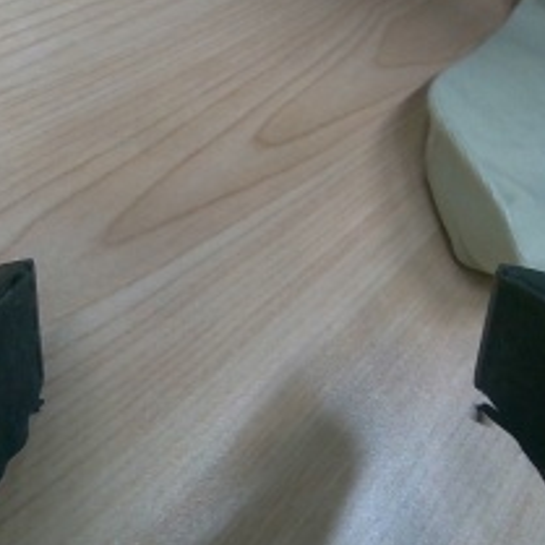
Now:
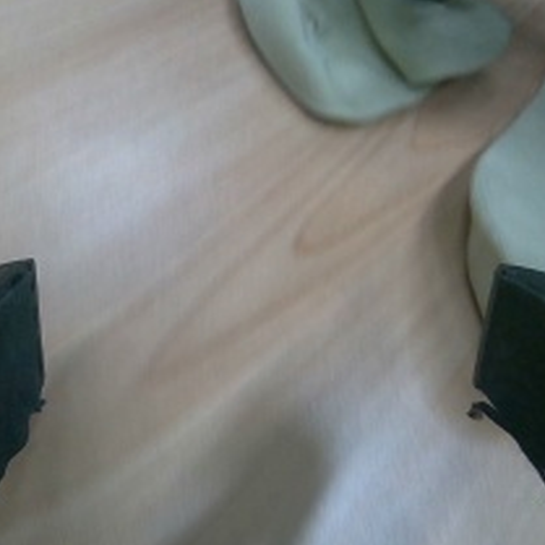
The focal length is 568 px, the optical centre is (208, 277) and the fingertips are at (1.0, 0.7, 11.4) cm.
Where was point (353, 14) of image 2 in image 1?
out of view
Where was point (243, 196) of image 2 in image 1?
[206, 94]
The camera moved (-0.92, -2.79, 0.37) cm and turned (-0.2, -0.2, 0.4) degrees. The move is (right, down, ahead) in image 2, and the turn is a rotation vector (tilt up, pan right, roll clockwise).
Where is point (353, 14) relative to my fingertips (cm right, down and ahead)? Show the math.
In image 1: out of view, so can't triangulate
Depth ≈ 18.2 cm
Right of the camera = (x − centre x) × depth / focal length = (353 − 208) × 18.2 / 568 = 4.6 cm
Down from the camera = (y − centre y) × depth / focal length = (14 − 277) × 18.2 / 568 = -8.4 cm
Offset = (right, down, depth) − fingertips = (4.6, -8.4, 18.2) − (1.0, 0.7, 11.4) = (3.6, -9.1, 6.8) cm
Between the fingers? no
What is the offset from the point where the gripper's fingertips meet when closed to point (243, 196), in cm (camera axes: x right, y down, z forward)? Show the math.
In image 1: (206, 94)
Lens distortion: small
Without the rotation = (206, 94) rotated by (0.2, 0.2, -0.4) degrees = (207, 92)
Shift in y = 92 − 196 = -104 px
Pixels from centre = 92 − 277 = -185 px
Depth = (focal length × move down − pixels from centre × move ahead) / shift = (568 × (-2.79) − (-185) × 0.37) / (-104) = (-1584.72 − (-68.45)) / (-104) = -1516.27 / (-104) = 14.6 cm
Right of the camera = (x − centre x) × depth / focal length = (243 − 208) × 14.6 / 568 = 0.9 cm
Down from the camera = (y − centre y) × depth / focal length = (196 − 277) × 14.6 / 568 = -2.1 cm
Offset = (right, down, depth) − fingertips = (0.9, -2.1, 14.6) − (1.0, 0.7, 11.4) = (-0.1, -2.8, 3.2) cm
Between the fingers? no
